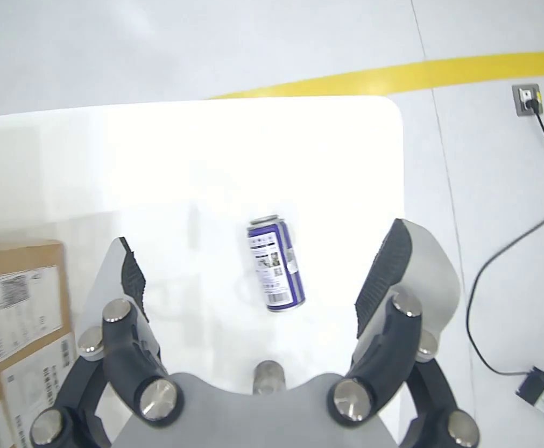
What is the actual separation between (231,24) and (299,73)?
0.29m

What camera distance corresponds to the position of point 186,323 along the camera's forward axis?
0.31 metres

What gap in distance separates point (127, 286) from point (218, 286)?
0.714 feet

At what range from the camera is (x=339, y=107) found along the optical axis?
29.2 cm

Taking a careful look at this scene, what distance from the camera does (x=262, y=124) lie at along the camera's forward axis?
291 mm

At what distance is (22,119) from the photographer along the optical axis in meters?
0.29

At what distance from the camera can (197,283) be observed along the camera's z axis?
0.30 metres

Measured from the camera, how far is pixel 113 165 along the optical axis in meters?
0.29

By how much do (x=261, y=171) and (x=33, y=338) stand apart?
0.28 metres

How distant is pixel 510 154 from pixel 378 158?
91.0 cm

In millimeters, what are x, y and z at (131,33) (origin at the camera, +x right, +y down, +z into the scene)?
(-497, -663, 830)

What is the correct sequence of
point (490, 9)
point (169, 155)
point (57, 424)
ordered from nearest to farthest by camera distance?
point (57, 424)
point (169, 155)
point (490, 9)

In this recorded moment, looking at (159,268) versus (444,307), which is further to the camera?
(159,268)

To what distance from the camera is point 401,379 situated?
6.6 centimetres

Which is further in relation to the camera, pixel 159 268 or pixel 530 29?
pixel 530 29

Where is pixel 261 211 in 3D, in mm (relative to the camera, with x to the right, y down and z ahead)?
(-15, -12, 297)

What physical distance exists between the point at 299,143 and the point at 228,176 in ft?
0.29

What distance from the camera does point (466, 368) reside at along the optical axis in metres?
0.88

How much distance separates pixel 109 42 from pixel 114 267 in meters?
1.11

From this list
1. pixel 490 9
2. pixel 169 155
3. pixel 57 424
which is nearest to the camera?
pixel 57 424

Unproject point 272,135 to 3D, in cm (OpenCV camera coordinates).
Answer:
(-0.1, -10.0, 29.2)

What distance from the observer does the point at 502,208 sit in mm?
857

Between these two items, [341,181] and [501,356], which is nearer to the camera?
[341,181]
